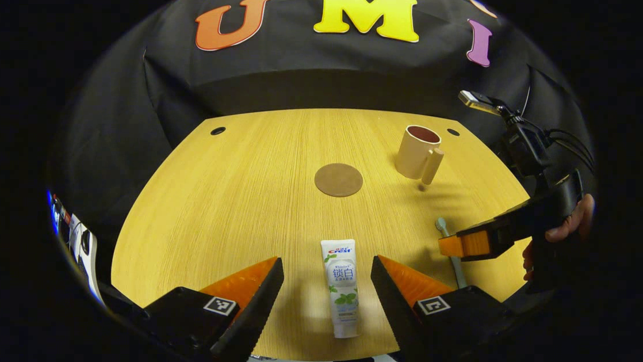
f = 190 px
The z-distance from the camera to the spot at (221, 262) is 20 cm.
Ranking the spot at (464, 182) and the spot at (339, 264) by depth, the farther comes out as the spot at (464, 182).
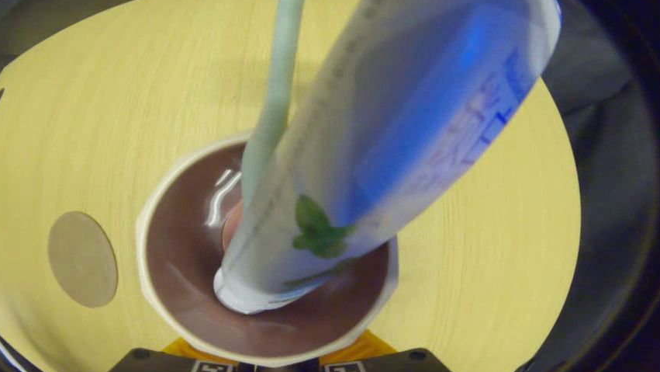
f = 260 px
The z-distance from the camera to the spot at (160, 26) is 17 cm.
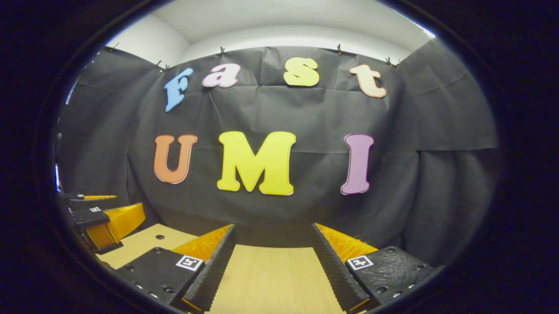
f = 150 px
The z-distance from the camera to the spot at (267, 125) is 60 cm.
